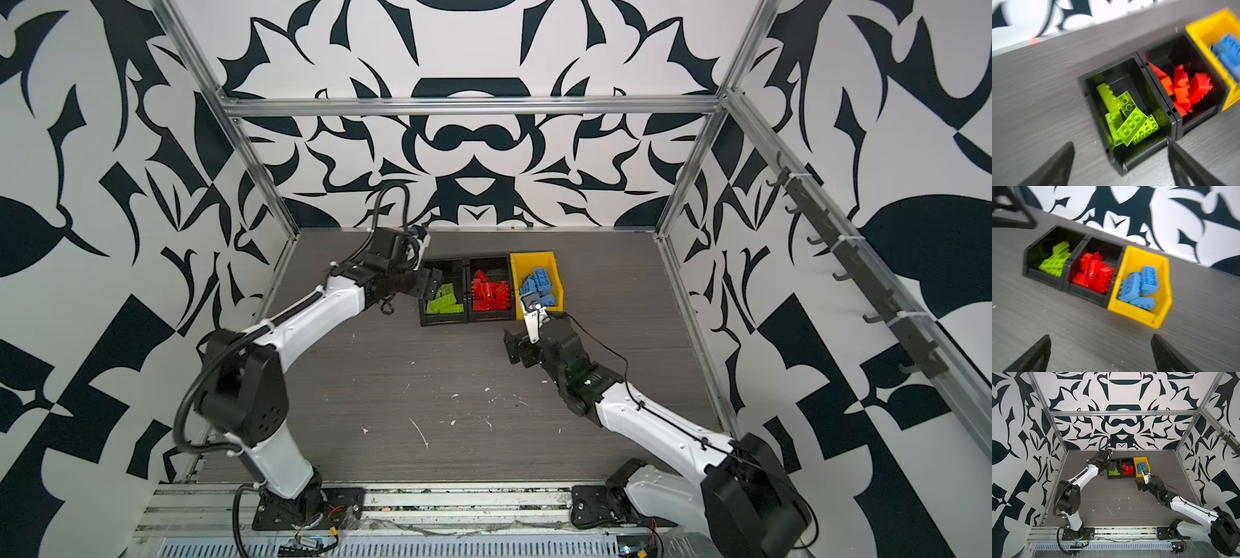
(1) Camera distance of the yellow bin located at <1162, 276>?
Solution: 27.3cm.
(2) Camera distance of point <1181, 335>?
Solution: 27.7cm.
(3) Camera distance of point <1058, 315>?
Solution: 24.1cm.
